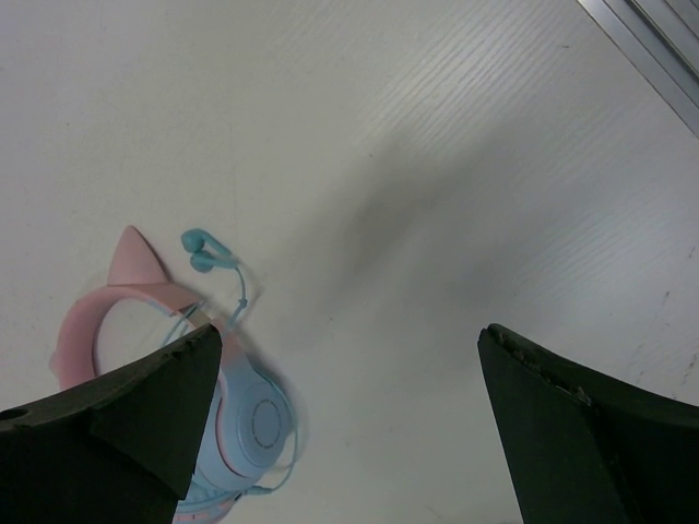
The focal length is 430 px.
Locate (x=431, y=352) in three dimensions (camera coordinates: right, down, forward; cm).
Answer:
(5.3, 6.0, 29.5)

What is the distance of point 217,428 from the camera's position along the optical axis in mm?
275

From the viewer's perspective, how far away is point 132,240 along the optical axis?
1.066 feet

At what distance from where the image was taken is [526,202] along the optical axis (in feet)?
0.820

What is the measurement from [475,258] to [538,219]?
0.141 feet

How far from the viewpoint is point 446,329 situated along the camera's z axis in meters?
0.287

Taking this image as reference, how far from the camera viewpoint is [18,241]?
0.355m

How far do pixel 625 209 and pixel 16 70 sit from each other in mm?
412

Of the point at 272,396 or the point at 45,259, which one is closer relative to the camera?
the point at 272,396

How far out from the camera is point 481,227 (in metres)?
0.261

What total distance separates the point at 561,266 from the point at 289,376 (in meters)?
0.208

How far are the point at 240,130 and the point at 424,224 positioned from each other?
133 millimetres

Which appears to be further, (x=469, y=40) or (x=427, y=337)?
(x=427, y=337)

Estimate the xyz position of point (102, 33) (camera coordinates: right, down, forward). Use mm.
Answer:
(-166, -152, 279)

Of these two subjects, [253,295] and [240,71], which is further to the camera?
[253,295]

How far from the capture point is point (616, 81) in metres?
0.221

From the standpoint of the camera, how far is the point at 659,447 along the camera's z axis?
6.2 centimetres

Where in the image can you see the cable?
(243,301)
